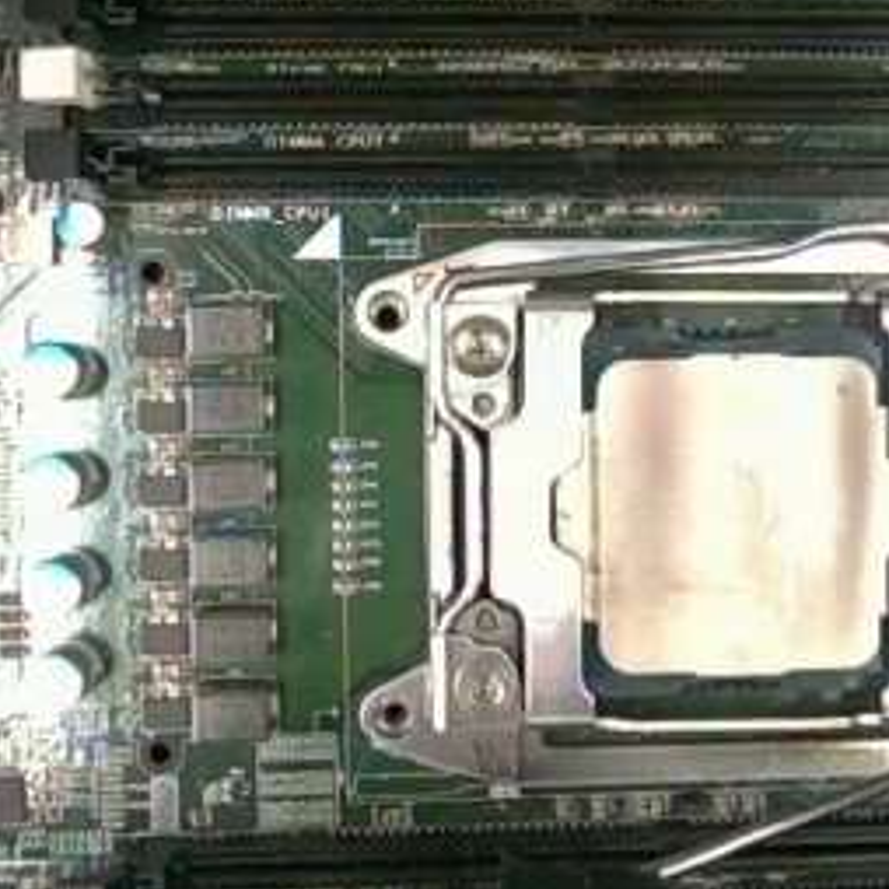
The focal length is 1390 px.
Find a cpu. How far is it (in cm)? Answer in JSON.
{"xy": [743, 526], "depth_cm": 19.0}
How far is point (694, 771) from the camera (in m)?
0.196
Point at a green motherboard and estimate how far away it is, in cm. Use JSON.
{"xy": [260, 414], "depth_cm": 18.7}
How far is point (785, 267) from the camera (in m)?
0.194
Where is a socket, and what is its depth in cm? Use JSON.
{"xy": [474, 533], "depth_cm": 19.1}
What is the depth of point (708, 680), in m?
0.193
